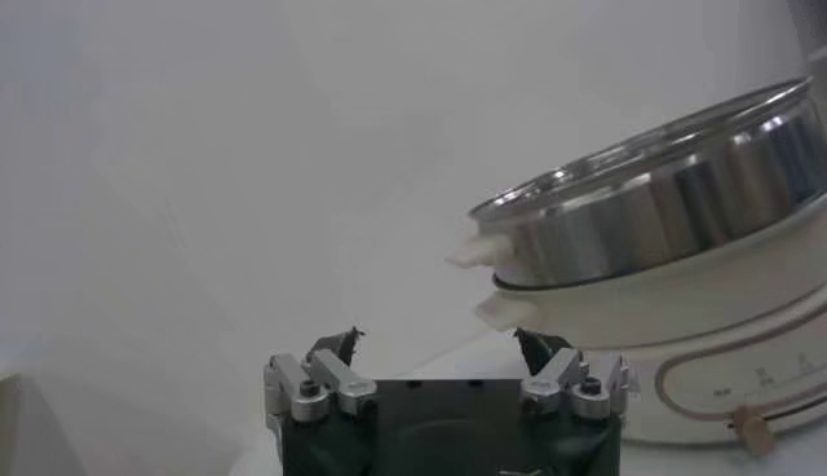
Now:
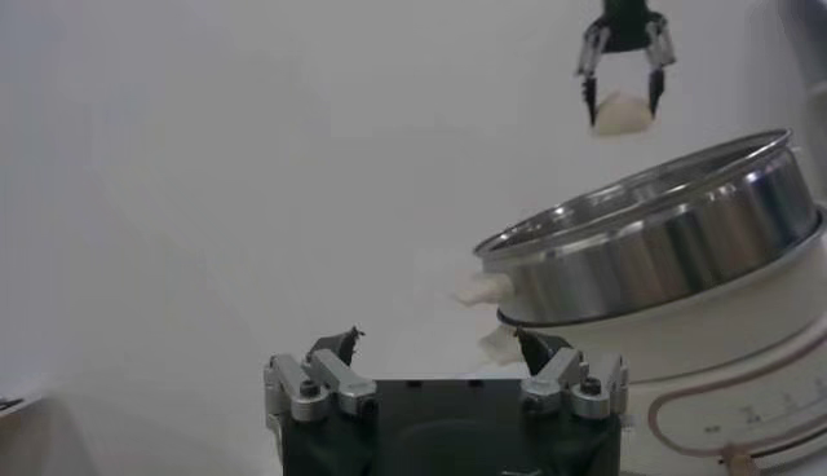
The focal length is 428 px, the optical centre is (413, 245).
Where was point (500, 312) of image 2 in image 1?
[497, 277]
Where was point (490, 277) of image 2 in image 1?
[487, 238]
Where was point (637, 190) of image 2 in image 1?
[642, 150]
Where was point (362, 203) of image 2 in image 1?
[350, 175]
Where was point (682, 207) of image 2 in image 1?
[693, 158]
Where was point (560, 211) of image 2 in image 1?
[559, 174]
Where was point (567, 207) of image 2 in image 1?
[567, 171]
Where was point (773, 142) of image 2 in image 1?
[792, 88]
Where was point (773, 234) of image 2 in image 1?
[788, 188]
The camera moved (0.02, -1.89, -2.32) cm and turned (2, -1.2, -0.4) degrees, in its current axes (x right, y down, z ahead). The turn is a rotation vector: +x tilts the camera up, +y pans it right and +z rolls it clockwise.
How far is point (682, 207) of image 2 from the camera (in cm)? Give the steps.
Match in image 1: (693, 158)
Lens distortion: small
With the camera's turn undone = (693, 158) rotated by (-2, 1.2, 0.4) degrees = (705, 174)
Parallax in y = 174 - 207 = -33 px
Pixels from centre = 174 - 245 = -71 px
Depth = (focal length * move down - pixels from centre * move ahead) / parallax = (428 * (-1.89) - (-71) * (-2.32)) / (-33) = (-808.92 - 164.72) / (-33) = -973.64 / (-33) = 29.5 cm
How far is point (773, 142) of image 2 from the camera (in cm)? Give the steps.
Match in image 1: (792, 88)
Lens distortion: small
With the camera's turn undone = (792, 88) rotated by (-2, 1.2, 0.4) degrees = (805, 105)
Parallax in y = 105 - 142 = -37 px
Pixels from centre = 105 - 245 = -140 px
Depth = (focal length * move down - pixels from centre * move ahead) / parallax = (428 * (-1.89) - (-140) * (-2.32)) / (-37) = (-808.92 - 324.8) / (-37) = -1133.72 / (-37) = 30.6 cm
